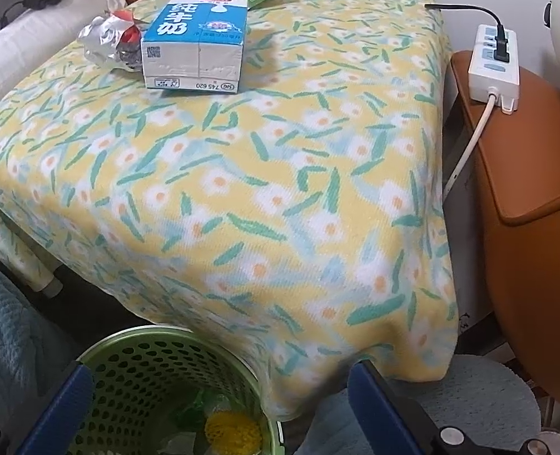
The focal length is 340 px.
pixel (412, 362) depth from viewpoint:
147 millimetres
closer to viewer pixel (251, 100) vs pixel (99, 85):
pixel (251, 100)
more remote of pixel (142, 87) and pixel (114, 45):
pixel (142, 87)
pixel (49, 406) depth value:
66 millimetres
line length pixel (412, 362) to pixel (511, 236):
141 millimetres
